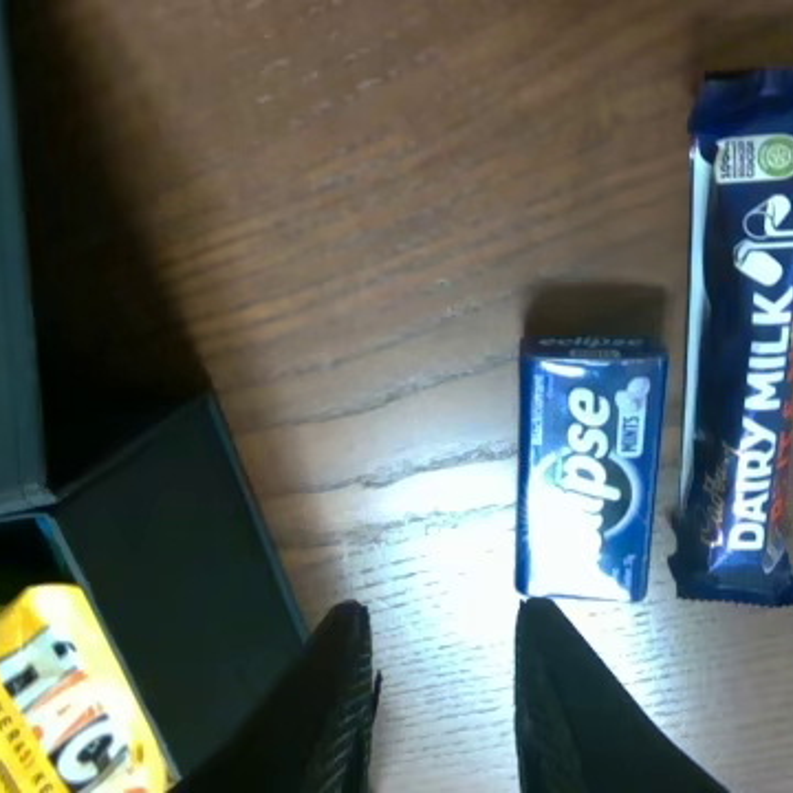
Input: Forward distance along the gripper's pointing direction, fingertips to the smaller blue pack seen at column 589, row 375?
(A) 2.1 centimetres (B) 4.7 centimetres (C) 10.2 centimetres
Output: C
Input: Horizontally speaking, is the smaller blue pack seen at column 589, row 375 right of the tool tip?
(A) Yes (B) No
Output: A
